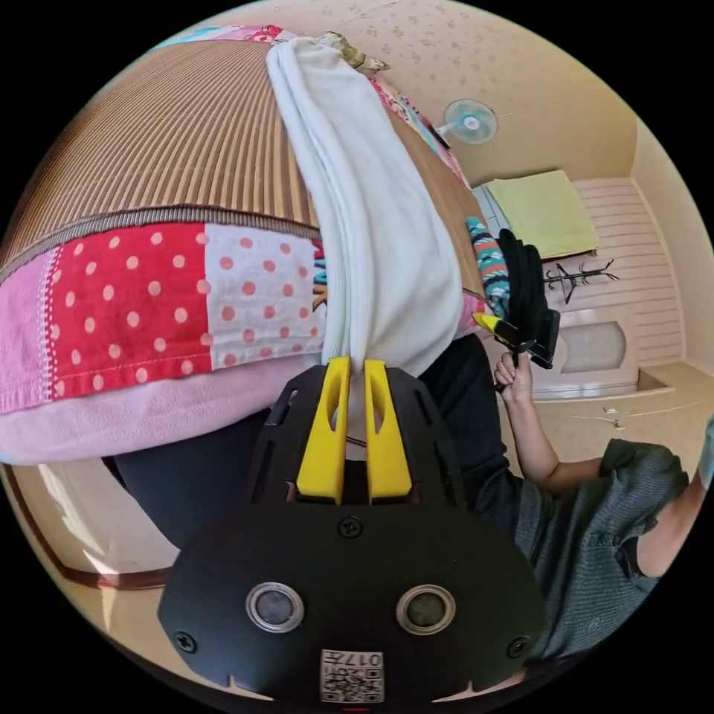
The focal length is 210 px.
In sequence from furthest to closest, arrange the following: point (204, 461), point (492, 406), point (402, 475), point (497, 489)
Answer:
1. point (492, 406)
2. point (497, 489)
3. point (204, 461)
4. point (402, 475)

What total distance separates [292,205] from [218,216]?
3.03 inches

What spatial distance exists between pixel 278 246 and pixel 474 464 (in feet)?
1.803

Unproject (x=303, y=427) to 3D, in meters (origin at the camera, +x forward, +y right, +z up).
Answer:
(0.080, -0.023, -0.025)

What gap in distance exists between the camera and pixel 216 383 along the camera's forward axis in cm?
14.2

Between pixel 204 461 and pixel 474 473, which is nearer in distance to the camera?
pixel 204 461

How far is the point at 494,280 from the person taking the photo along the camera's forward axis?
2.129 ft

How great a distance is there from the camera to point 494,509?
1.026 ft

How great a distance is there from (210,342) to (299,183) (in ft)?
0.620

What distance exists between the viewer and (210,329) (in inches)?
5.10

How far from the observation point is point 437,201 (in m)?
0.486

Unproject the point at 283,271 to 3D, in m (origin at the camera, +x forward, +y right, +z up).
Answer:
(0.163, -0.065, 0.080)

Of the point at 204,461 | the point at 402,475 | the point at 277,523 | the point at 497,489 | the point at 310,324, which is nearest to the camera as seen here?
the point at 277,523

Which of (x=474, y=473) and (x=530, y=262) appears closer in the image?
(x=474, y=473)

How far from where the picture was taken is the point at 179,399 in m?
0.113

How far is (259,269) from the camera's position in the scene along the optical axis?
14.7cm

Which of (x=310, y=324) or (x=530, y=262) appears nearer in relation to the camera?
(x=310, y=324)

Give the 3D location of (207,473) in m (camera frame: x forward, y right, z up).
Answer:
(0.117, -0.111, -0.079)

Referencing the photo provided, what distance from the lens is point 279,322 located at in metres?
0.175

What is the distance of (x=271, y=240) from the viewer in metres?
0.152

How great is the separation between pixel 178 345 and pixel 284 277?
10.1 cm

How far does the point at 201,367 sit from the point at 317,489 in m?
0.131
